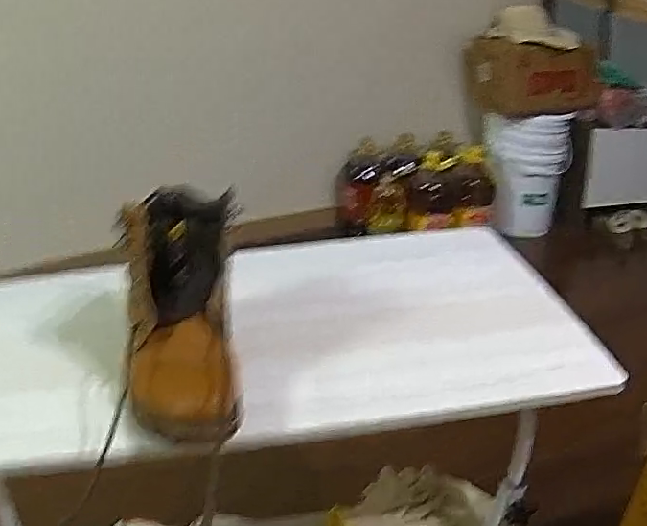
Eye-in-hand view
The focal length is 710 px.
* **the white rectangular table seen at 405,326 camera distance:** 81.8 cm
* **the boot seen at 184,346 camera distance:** 65.1 cm
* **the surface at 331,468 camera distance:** 146.3 cm
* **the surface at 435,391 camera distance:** 70.6 cm
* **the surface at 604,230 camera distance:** 254.4 cm
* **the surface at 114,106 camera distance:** 208.2 cm
